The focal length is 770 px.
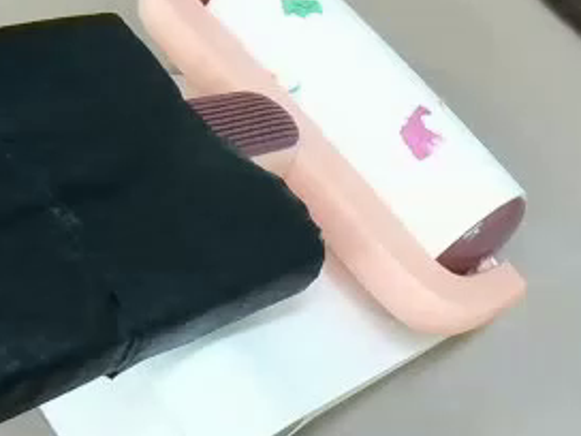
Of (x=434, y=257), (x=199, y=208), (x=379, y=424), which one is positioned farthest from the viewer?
(x=379, y=424)

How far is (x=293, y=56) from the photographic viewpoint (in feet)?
0.70

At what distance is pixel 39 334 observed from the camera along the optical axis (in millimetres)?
118

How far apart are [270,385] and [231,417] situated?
11 mm

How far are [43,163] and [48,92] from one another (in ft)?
0.07

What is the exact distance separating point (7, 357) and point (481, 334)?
0.17 metres

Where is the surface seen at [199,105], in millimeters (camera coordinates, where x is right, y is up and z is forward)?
(-21, 27, 182)

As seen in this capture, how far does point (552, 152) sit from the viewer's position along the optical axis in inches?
10.19

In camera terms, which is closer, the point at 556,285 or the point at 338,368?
the point at 338,368

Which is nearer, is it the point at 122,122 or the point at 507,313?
the point at 122,122

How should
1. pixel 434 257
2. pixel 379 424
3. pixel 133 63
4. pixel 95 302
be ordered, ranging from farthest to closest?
pixel 379 424, pixel 434 257, pixel 133 63, pixel 95 302

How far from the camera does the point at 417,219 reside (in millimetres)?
196

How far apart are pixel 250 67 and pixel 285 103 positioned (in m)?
0.01

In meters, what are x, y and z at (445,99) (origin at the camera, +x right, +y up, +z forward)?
(0.054, 0.042, 0.268)

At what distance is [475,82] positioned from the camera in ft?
0.88

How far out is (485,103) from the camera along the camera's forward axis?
0.27m

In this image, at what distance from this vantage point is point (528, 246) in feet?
0.82

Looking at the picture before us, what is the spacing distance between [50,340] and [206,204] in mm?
48

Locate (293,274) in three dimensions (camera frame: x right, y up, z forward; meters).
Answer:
(0.001, -0.012, 0.160)

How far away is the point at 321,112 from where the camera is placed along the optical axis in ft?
0.68

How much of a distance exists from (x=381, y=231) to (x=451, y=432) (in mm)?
80

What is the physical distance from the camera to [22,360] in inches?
4.50

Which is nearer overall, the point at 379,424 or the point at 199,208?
the point at 199,208
